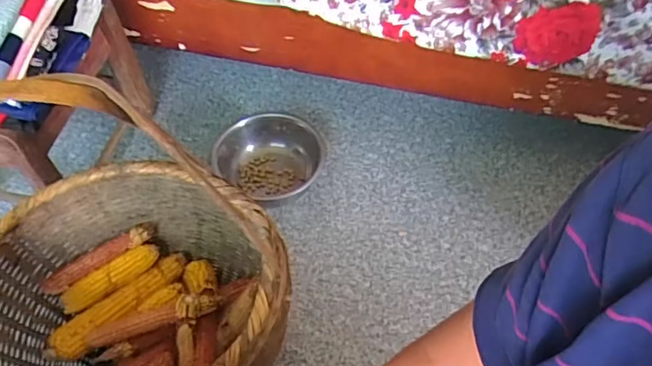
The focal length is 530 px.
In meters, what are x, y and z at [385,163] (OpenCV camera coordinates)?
(0.130, -0.043, 1.156)

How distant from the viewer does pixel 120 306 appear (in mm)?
840

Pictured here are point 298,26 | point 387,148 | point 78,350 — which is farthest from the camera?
point 387,148

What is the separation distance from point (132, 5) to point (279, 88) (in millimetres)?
382

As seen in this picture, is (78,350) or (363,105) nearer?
(78,350)

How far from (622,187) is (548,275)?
0.225ft

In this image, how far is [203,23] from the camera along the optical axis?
41.93 inches

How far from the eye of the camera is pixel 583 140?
116.2 centimetres

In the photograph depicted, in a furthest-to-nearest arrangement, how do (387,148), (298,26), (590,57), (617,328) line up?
(387,148)
(298,26)
(590,57)
(617,328)

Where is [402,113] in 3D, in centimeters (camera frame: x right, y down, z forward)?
(18.0, -16.5, 123.9)

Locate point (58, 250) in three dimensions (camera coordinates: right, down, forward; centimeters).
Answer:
(-42.1, 10.7, 82.9)

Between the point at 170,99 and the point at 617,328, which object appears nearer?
the point at 617,328

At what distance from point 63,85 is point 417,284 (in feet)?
2.401

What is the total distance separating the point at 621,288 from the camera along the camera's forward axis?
0.256 metres

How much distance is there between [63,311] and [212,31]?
1.947 feet

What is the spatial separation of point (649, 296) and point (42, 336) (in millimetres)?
833

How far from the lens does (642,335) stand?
0.818 ft

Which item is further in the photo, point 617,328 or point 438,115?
point 438,115

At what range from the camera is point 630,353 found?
10.02 inches

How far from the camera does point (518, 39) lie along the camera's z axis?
2.999 feet

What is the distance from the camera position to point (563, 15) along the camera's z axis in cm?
85.8

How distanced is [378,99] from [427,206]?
0.314m

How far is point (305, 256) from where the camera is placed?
1020 mm
